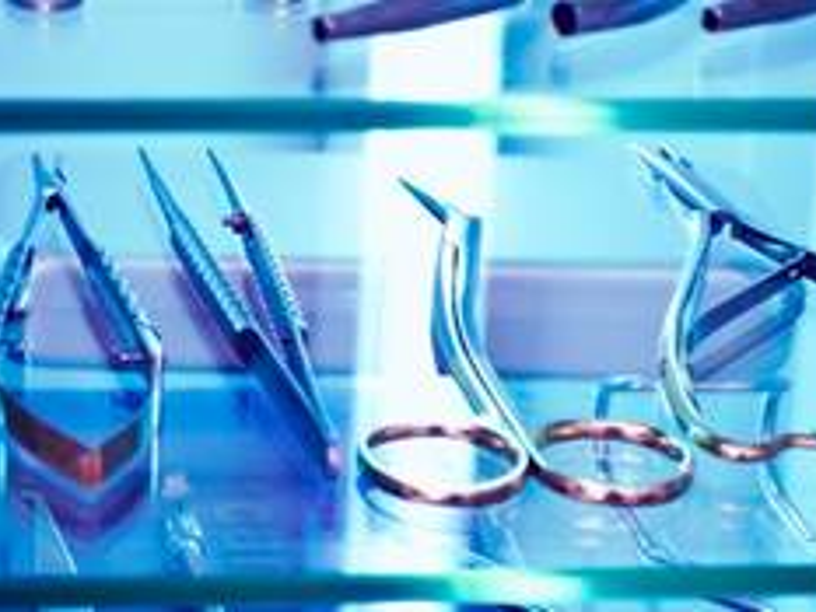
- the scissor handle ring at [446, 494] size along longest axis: 28 mm
